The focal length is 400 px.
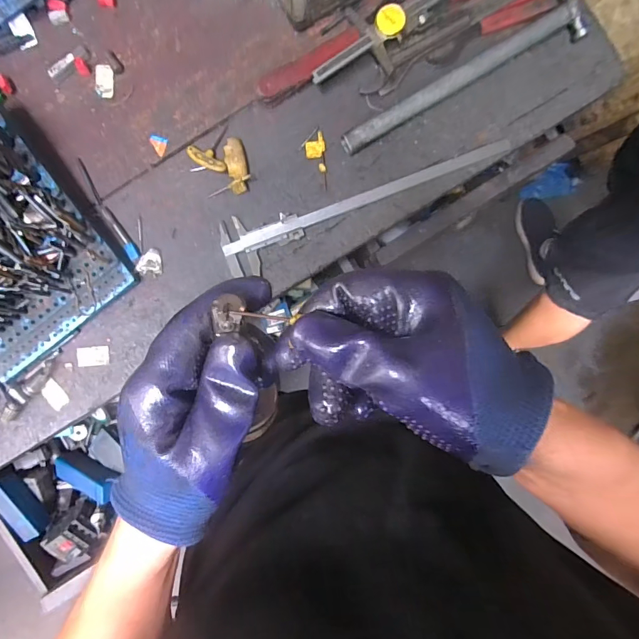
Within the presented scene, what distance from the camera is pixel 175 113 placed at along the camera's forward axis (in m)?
0.556

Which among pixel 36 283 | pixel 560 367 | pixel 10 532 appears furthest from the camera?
pixel 560 367

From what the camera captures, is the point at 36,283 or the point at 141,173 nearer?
the point at 36,283

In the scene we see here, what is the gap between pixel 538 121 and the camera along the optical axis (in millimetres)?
597

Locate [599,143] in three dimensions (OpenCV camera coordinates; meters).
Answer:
(0.760, -0.476, 1.265)

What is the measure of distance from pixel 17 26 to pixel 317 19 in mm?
397

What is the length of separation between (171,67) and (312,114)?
202 millimetres

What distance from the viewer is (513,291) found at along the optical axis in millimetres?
1377

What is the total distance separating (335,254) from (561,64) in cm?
38.2

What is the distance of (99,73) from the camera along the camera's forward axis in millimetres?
543

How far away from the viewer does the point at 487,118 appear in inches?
23.16

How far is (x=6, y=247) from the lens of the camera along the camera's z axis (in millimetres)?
450

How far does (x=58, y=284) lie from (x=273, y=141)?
342 mm

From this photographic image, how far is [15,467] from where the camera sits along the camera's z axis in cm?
57.2

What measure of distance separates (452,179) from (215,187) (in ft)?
1.036

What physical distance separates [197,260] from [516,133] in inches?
17.90

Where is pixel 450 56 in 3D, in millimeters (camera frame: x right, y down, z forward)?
(165, -341, 587)

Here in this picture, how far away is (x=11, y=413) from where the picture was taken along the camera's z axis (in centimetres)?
49.5

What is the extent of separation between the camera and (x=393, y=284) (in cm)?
20.7

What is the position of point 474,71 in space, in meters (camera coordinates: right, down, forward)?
(0.189, -0.309, 0.566)

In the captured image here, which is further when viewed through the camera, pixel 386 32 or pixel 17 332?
pixel 386 32

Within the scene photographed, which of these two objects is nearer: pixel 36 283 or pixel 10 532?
pixel 36 283

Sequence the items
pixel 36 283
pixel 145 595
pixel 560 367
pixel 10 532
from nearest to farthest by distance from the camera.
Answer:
pixel 145 595
pixel 36 283
pixel 10 532
pixel 560 367
